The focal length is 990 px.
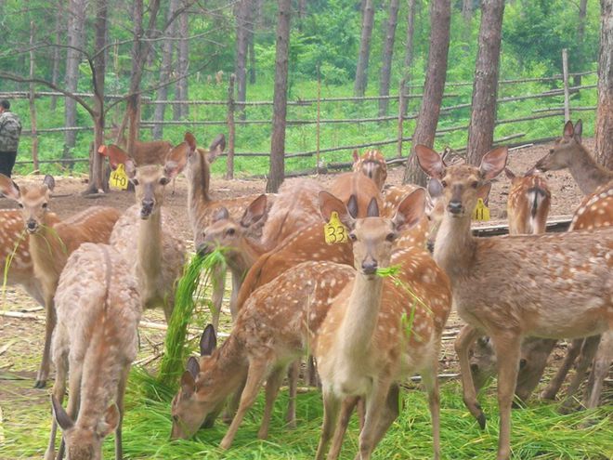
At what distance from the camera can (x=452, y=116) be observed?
2916cm

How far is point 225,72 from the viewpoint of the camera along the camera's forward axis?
1409 inches

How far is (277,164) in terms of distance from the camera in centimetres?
1571

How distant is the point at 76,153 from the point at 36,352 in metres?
19.0

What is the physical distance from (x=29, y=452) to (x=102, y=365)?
972mm

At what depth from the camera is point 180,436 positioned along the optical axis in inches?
231

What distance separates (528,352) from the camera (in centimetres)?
667

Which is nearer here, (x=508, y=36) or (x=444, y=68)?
(x=444, y=68)

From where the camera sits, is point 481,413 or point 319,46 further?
point 319,46

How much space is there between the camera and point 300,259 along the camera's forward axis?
6652 millimetres

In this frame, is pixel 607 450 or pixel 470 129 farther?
pixel 470 129

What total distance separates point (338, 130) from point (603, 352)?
22.2 m

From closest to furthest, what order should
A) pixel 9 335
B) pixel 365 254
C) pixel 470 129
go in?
pixel 365 254 → pixel 9 335 → pixel 470 129

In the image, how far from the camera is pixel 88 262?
5.97 m

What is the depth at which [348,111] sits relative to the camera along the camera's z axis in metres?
30.4

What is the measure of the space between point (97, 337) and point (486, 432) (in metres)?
2.38

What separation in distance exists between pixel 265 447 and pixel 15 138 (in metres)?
10.6

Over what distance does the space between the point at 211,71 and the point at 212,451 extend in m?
30.4

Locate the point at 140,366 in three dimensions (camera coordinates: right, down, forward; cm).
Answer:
(-113, 93, 677)

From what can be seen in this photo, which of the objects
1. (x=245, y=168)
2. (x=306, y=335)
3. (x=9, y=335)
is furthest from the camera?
(x=245, y=168)

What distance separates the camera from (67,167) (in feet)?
71.6

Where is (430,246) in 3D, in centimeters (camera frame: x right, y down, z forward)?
(89, 12, 709)

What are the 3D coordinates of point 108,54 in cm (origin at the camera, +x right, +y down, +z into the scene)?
(-586, -519, 2930)
